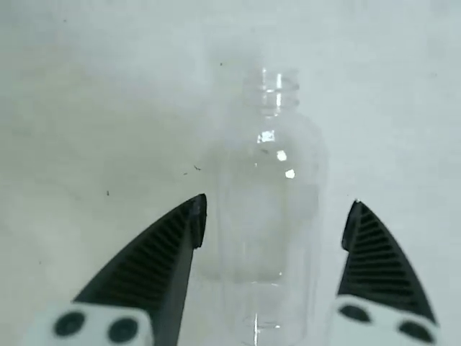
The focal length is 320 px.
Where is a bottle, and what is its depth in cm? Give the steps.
Pixel: (269, 176)
Edges: (218, 206), (318, 208)
Size in the image = sqrt((318 - 218)^2 + (208 - 206)^2) = 100 px
Real size: about 4.9 cm
Distance = focal length * real size / size in the image = 320 * 4.9 / 100 = 15.7 cm
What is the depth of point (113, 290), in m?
0.086
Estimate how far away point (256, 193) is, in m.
0.156
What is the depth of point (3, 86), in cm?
13.9
